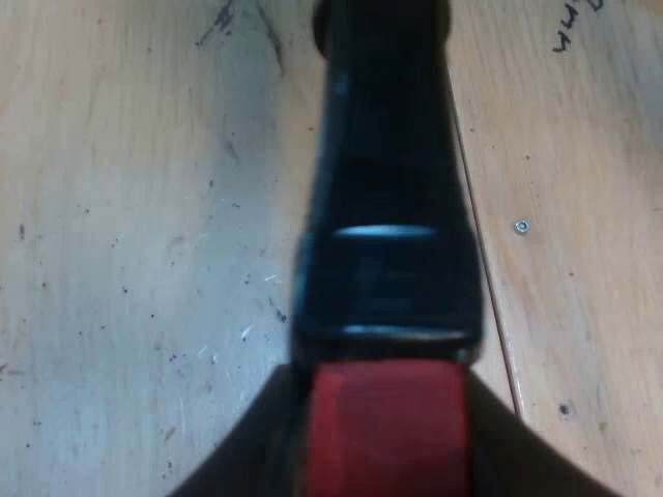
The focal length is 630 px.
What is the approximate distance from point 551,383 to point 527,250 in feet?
0.169

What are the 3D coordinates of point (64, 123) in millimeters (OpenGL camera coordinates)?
(-111, 57, -256)

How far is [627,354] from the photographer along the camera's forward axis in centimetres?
23.6

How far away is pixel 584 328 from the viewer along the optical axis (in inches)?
9.37

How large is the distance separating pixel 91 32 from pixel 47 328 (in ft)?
0.417

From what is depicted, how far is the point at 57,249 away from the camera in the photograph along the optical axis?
0.242m

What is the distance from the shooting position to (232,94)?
0.860ft

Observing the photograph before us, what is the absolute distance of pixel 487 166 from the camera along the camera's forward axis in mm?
256

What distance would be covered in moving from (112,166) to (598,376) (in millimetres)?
203

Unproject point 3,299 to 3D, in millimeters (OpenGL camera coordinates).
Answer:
(-125, -13, -236)

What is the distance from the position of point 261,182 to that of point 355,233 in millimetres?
164

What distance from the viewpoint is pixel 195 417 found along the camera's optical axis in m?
0.226

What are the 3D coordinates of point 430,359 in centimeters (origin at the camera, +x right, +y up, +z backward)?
(1.3, -1.4, -8.9)

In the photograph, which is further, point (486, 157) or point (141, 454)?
point (486, 157)

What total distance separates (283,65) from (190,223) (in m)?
0.079

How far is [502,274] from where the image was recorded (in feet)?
0.798

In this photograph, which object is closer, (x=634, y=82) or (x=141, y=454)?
(x=141, y=454)

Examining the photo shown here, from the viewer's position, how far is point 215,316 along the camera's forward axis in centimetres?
23.6

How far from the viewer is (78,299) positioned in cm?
23.7

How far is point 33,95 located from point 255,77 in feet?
0.297
